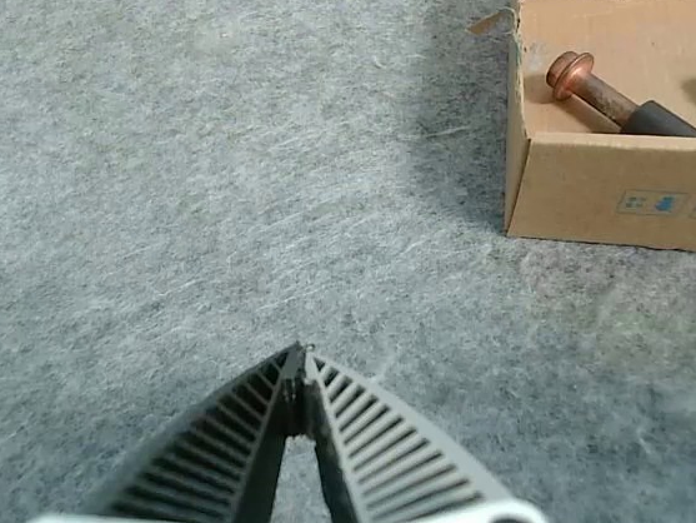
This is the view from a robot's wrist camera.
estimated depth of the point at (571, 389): 17.8 cm.
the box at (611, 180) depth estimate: 17.7 cm.
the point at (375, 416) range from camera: 10.3 cm.
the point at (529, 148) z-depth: 17.2 cm.
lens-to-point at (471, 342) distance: 19.0 cm.
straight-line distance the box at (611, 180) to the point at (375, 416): 11.9 cm.
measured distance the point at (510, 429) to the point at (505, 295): 4.7 cm.
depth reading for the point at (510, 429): 17.3 cm.
